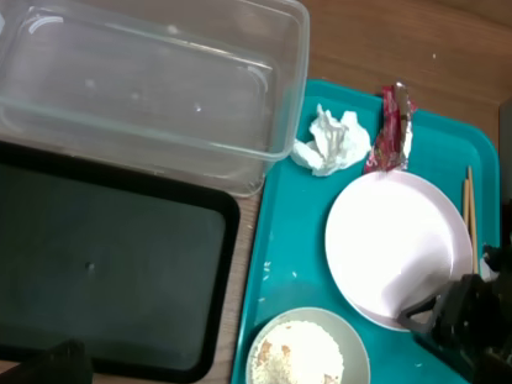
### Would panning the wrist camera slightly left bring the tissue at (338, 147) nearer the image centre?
no

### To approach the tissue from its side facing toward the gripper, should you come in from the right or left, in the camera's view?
left

